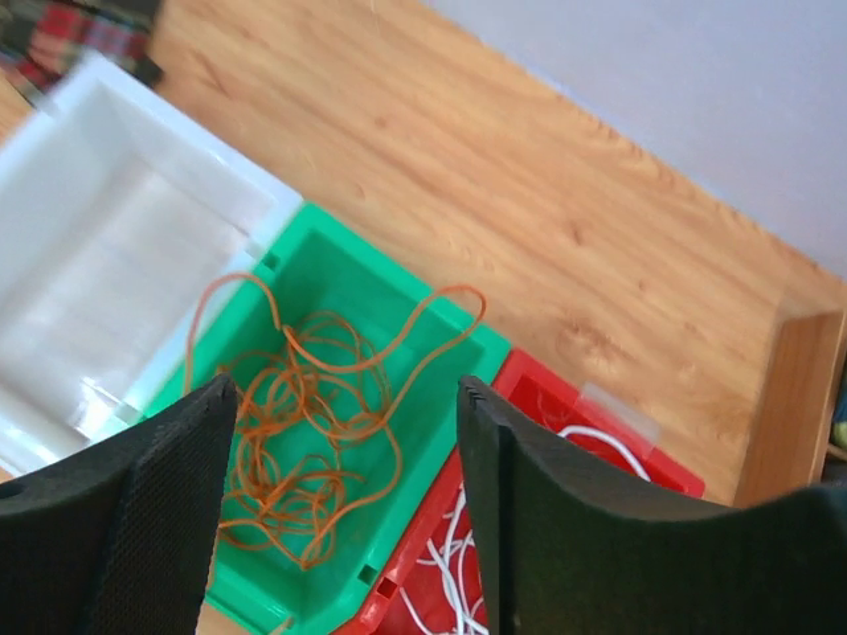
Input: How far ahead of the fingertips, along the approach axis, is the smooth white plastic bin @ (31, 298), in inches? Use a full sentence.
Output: Depth-wise, along the approach, the smooth white plastic bin @ (31, 298) lies in front of the fingers by 4.9 inches.
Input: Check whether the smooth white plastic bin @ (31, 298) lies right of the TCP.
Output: no
